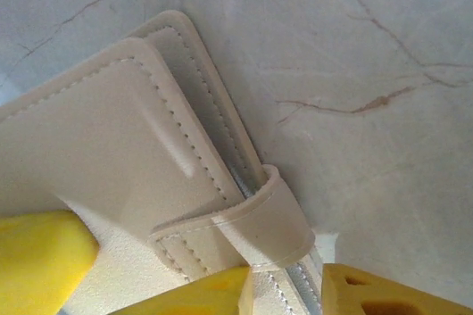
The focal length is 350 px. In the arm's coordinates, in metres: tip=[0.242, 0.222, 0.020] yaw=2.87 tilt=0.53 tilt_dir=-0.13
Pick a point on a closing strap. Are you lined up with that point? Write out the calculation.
Closing strap: at (267, 235)
Going straight down, the gripper lands at: (287, 281)
Offset right in the picture ≈ -0.003 m
Offset up in the picture ≈ 0.018 m
Picture right, in the arm's axes = (cos(yaw), sin(yaw)) = (cos(2.87), sin(2.87)) = (-0.963, 0.268)
Picture up, in the arm's axes = (-sin(yaw), cos(yaw)) = (-0.268, -0.963)
Move = offset right × picture right + offset up × picture up = -0.003 × (-0.963, 0.268) + 0.018 × (-0.268, -0.963) = (-0.002, -0.018) m
Target = tip + move = (0.242, 0.222) + (-0.002, -0.018) = (0.240, 0.204) m
Length of the move = √((-0.002)² + (-0.018)²) = 0.018 m
Lined up (within 0.02 m)? 0.018 < 0.02, so yes
